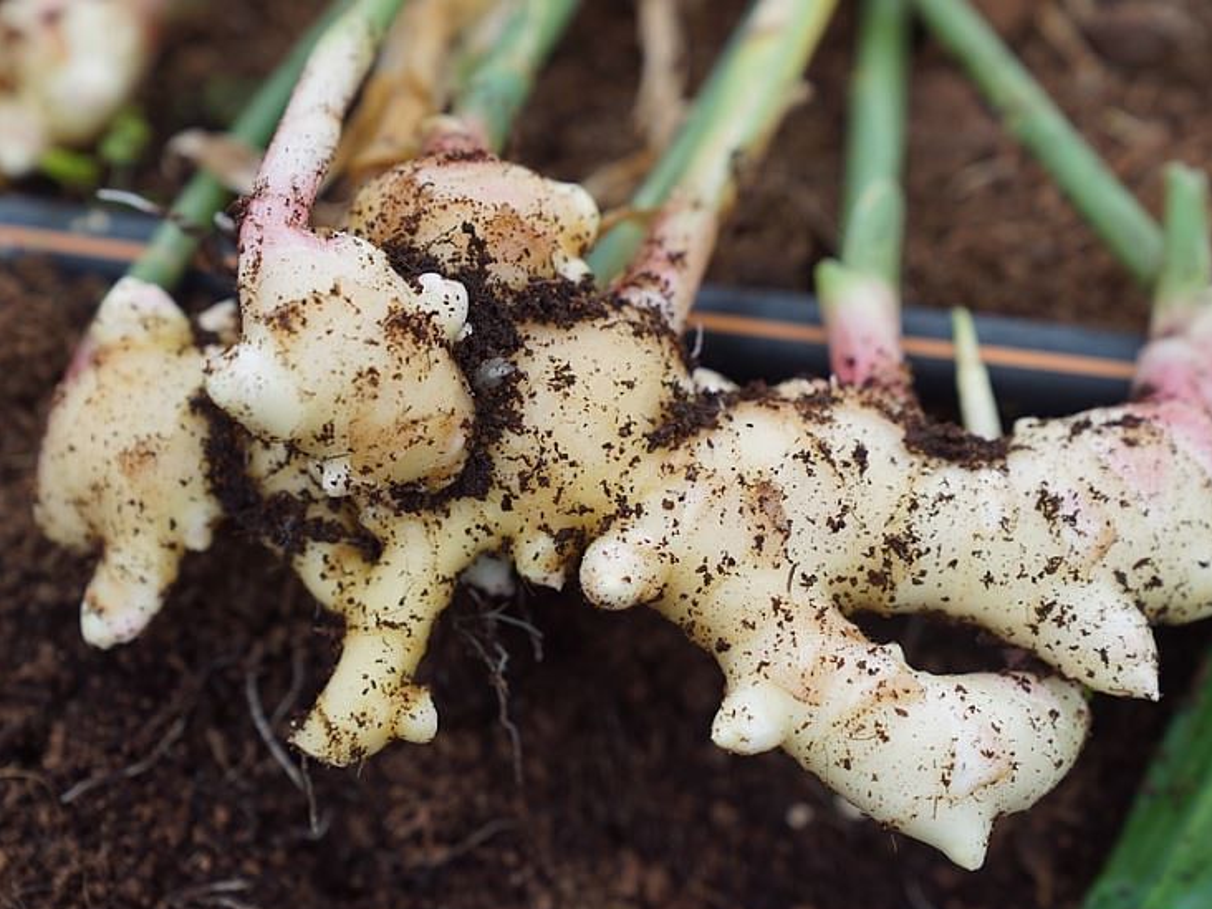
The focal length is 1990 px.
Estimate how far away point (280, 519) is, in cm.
32.4
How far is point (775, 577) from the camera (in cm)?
31.0
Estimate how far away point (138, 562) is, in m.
0.329
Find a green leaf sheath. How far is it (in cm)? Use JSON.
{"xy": [1183, 247], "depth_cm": 37.3}
